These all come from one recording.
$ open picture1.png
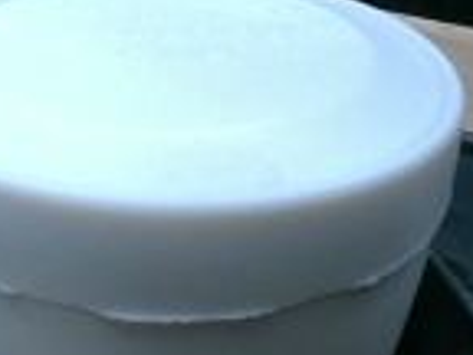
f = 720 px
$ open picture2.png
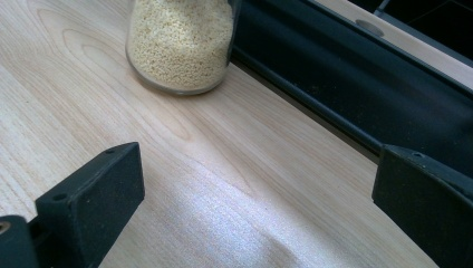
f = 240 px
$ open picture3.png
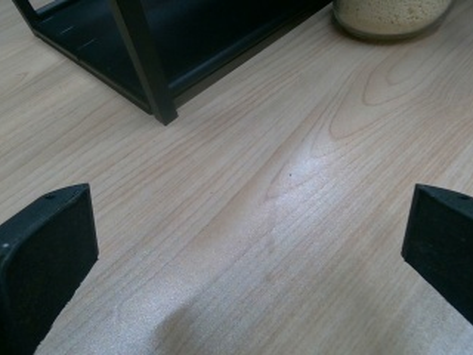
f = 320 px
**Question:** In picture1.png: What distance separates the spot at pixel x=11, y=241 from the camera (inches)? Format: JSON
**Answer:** {"value_in": 2.3}

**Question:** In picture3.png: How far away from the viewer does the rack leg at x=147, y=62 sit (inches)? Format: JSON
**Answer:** {"value_in": 6.0}

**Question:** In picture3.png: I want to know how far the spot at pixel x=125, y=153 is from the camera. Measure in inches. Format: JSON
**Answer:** {"value_in": 6.8}

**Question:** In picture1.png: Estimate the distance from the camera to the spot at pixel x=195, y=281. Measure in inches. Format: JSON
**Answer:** {"value_in": 2.4}

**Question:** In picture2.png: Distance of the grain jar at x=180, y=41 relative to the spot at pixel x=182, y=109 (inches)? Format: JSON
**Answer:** {"value_in": 1.5}

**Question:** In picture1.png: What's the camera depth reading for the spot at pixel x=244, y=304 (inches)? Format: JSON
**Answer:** {"value_in": 2.5}

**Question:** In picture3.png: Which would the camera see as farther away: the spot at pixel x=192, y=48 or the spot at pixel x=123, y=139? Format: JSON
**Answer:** {"value": "spot at pixel x=192, y=48"}

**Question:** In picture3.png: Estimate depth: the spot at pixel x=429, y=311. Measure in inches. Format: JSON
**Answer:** {"value_in": 4.2}

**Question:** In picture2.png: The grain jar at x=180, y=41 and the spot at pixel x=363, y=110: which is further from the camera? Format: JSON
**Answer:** {"value": "spot at pixel x=363, y=110"}

